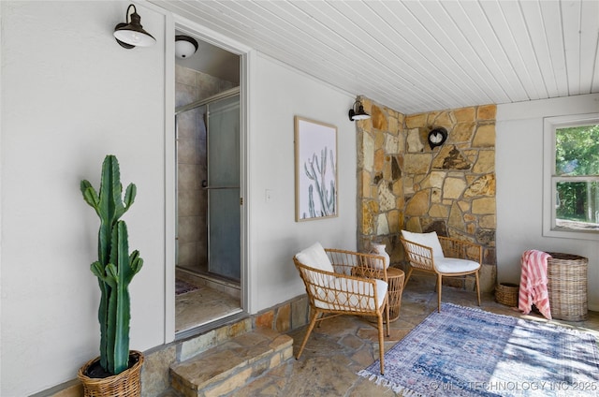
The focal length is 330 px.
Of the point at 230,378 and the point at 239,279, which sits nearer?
the point at 230,378

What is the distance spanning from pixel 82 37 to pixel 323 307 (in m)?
2.22

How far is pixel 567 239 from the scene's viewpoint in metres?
3.71

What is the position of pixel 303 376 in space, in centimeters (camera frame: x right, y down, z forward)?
(3, 121, 226)

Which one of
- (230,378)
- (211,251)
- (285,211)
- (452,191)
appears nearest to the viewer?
(230,378)

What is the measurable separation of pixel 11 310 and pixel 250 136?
175 centimetres

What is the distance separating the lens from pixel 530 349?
264 centimetres

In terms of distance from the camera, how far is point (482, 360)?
2.47m

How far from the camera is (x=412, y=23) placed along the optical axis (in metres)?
2.15

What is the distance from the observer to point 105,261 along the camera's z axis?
163 centimetres

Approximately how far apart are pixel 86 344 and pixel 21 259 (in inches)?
21.9

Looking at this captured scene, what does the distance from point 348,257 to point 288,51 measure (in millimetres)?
1898

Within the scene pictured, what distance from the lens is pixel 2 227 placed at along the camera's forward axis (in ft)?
4.94

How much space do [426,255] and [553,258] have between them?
121 centimetres

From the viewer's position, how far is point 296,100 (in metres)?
3.07

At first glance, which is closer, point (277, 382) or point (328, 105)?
point (277, 382)

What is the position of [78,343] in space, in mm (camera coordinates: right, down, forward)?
(-1152, 753, 1740)

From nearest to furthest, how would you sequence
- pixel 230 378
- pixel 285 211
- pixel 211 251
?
pixel 230 378 → pixel 285 211 → pixel 211 251

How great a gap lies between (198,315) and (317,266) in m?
0.99

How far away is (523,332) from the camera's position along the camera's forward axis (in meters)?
2.95

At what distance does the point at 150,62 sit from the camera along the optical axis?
2.01m

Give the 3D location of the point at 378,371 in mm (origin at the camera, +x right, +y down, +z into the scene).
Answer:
(547, 1195, 2312)

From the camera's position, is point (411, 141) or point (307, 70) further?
point (411, 141)
